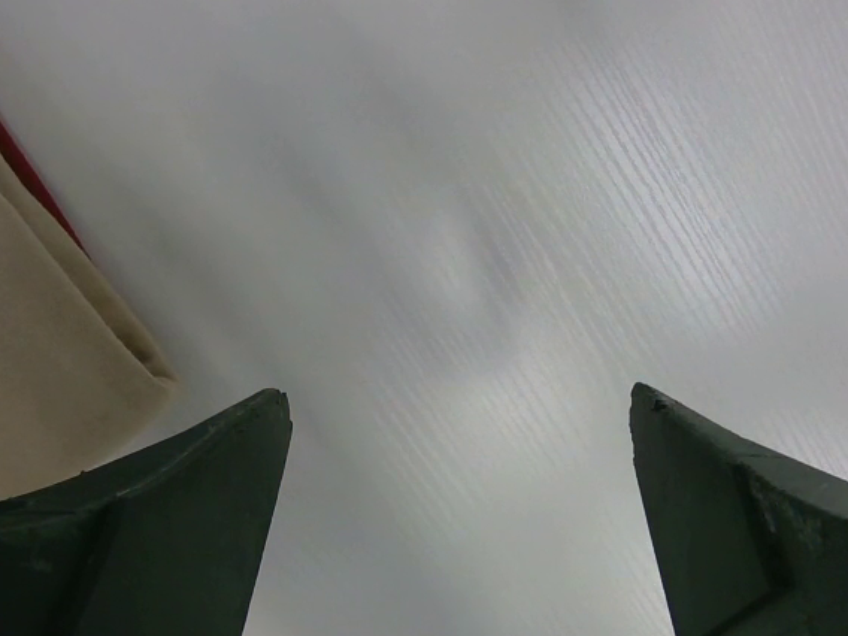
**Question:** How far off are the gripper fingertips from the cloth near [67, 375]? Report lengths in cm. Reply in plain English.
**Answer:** I estimate 12.0 centimetres.

